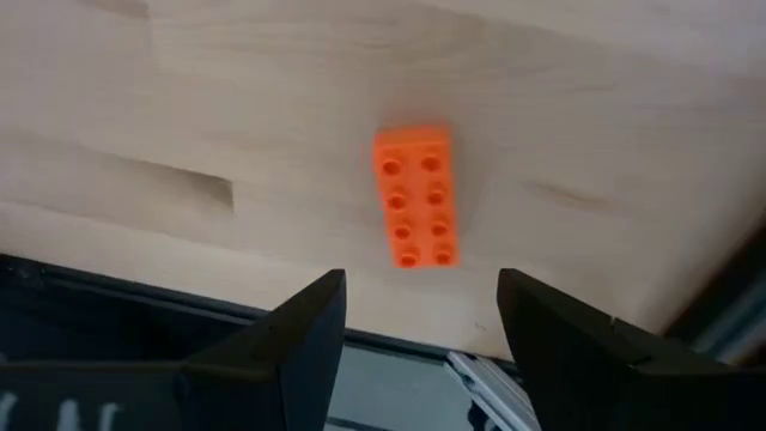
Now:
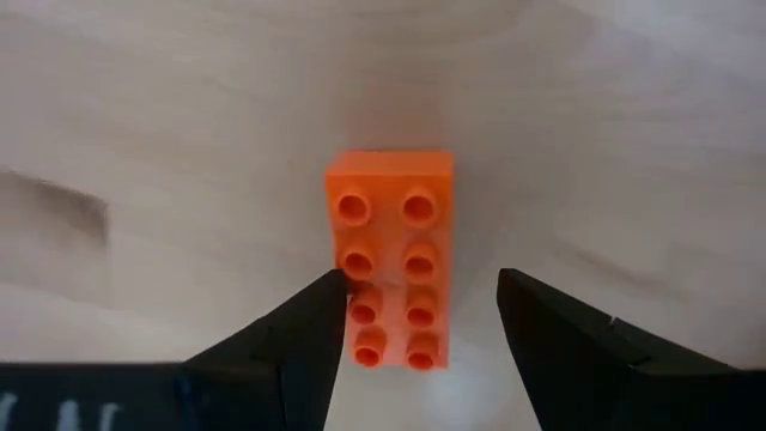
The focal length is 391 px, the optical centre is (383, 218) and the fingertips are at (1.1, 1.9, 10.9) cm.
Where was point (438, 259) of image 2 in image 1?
[447, 194]
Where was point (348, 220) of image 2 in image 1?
[389, 176]
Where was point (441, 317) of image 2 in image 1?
[452, 231]
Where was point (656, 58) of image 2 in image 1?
[583, 50]
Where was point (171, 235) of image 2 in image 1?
[274, 197]
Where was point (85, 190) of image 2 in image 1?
[216, 174]
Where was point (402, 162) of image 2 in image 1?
[415, 135]
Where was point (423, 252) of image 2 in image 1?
[436, 191]
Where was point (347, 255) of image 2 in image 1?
[390, 198]
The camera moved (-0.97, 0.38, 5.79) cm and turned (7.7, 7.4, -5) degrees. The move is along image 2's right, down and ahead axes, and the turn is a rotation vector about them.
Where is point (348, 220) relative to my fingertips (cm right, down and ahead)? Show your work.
Match in image 1: (389, 176)
Lens distortion: small
With the camera's turn undone = (389, 176) rotated by (-7.7, -7.4, 5) degrees = (340, 227)
Disparity in x = 340 - 348 = -8 px, too small to triangulate
Depth ≈ 9.2 cm
Right of the camera = (x - centre x) * depth / focal length = (348 - 383) * 9.2 / 391 = -0.8 cm
Down from the camera = (y - centre y) * depth / focal length = (220 - 218) * 9.2 / 391 = 0.0 cm
Offset = (right, down, depth) - fingertips = (-0.8, 0.0, 9.2) - (1.1, 1.9, 10.9) = (-1.9, -1.9, -1.7) cm
Would closing now pinch that exact spot? no
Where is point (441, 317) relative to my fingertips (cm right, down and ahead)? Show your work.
Match in image 1: (452, 231)
Lens distortion: small
With the camera's turn undone = (452, 231) rotated by (-7.7, -7.4, 5) degrees = (398, 287)
Disparity in x = 398 - 441 = -43 px
Pixels from centre = 398 - 383 = 15 px
Depth = (focal length * move right - pixels from centre * move ahead) / disparity = (391 * (-0.97) - 15 * 5.79) / (-43) = (-379.27 - 86.85) / (-43) = -466.12 / (-43) = 10.8 cm
Right of the camera = (x - centre x) * depth / focal length = (441 - 383) * 10.8 / 391 = 1.6 cm
Down from the camera = (y - centre y) * depth / focal length = (317 - 218) * 10.8 / 391 = 2.7 cm
Offset = (right, down, depth) - fingertips = (1.6, 2.7, 10.8) - (1.1, 1.9, 10.9) = (0.5, 0.8, -0.1) cm
Would closing now pinch that exact spot? yes
